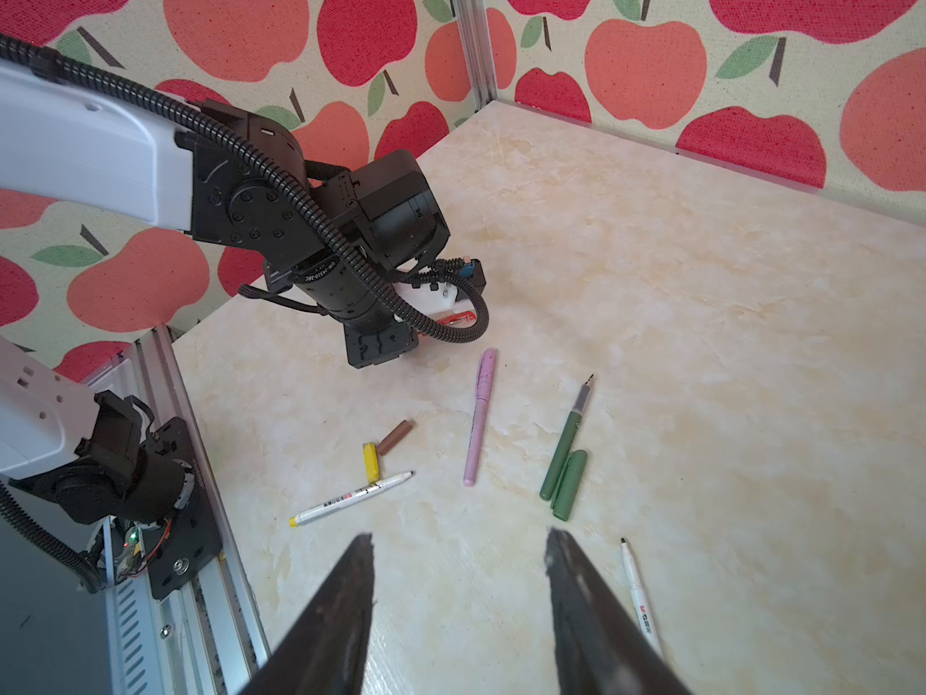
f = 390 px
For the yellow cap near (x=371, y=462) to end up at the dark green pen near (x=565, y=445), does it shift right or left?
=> right
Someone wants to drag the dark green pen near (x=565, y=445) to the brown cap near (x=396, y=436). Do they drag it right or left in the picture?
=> left
